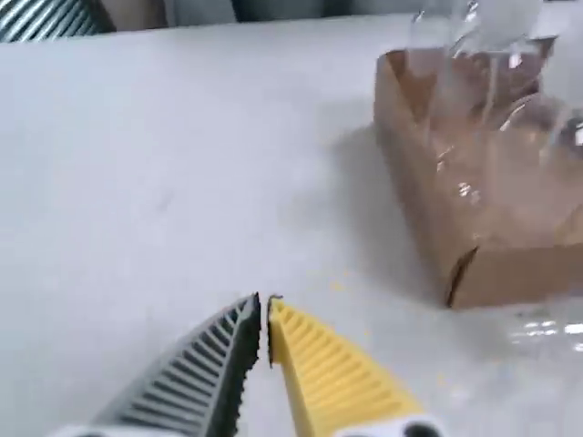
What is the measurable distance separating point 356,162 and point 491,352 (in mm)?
149

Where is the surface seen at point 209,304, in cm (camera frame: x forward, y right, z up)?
(22.5, -4.5, -4.6)

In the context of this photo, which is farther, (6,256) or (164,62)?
(164,62)

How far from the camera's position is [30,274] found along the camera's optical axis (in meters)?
0.25

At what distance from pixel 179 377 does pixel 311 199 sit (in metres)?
0.19

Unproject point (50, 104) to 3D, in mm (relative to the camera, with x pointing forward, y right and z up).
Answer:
(380, -223, 107)

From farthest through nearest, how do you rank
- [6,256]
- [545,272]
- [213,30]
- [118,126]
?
[213,30]
[118,126]
[6,256]
[545,272]

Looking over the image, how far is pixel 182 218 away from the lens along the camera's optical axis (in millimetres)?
270

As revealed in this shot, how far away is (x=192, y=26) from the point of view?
471 mm

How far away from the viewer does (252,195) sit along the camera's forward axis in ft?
0.91

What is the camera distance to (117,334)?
218 millimetres

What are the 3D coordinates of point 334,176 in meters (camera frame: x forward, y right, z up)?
(0.284, 0.029, 0.030)

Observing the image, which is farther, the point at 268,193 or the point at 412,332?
the point at 268,193

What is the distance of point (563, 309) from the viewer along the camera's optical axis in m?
0.21

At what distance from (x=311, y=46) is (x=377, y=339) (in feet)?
1.02

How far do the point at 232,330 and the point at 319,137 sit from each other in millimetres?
230

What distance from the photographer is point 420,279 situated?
0.23 meters

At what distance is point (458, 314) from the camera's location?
0.21m

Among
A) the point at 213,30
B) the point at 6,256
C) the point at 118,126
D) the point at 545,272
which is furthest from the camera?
the point at 213,30

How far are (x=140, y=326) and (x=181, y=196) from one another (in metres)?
0.10

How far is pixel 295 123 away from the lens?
0.33 meters

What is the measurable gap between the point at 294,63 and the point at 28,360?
31.7 centimetres

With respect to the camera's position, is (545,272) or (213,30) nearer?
(545,272)
